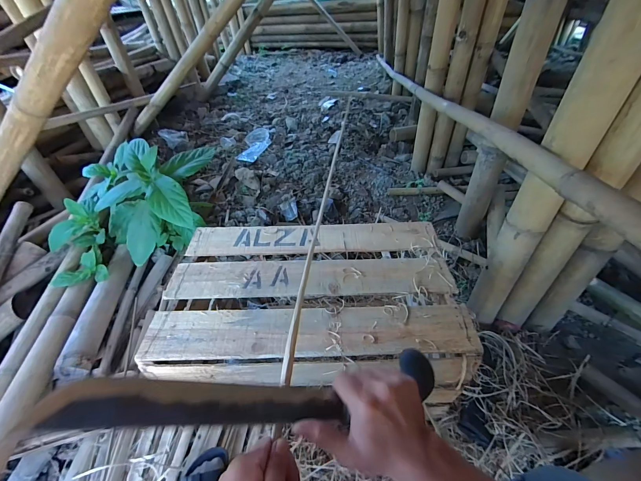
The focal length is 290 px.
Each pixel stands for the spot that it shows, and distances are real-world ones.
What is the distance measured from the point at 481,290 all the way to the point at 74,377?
3.658 feet

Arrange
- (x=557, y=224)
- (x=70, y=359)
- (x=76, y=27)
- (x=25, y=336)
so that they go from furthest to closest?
(x=25, y=336)
(x=70, y=359)
(x=557, y=224)
(x=76, y=27)

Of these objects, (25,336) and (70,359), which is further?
(25,336)

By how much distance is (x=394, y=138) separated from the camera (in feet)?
5.85

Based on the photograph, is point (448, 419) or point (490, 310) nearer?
point (448, 419)

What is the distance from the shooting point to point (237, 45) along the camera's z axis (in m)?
2.13

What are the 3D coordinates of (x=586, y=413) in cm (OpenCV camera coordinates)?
(61.2, 39.7, 66.1)

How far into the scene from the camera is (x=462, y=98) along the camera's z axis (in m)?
1.33

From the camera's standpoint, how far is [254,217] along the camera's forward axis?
4.429 ft

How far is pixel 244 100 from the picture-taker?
7.817ft

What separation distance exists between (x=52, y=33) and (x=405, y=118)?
75.39 inches

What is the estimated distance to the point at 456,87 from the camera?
126.1cm

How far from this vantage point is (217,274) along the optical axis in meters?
0.62

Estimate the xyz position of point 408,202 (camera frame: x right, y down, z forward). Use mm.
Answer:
(427, -182, 1391)

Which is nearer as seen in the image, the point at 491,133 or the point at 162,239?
the point at 491,133

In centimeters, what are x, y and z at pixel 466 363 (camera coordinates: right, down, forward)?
(24.0, 20.2, 47.3)

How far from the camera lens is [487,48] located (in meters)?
1.19

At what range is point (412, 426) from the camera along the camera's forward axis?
0.944ft

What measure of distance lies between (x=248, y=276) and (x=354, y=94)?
7.446 ft

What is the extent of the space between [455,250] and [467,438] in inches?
25.51

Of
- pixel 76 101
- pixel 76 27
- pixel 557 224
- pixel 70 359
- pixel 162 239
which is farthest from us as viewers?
pixel 76 101

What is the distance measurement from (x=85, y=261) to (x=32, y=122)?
1.509ft

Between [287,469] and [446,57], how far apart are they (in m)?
1.49
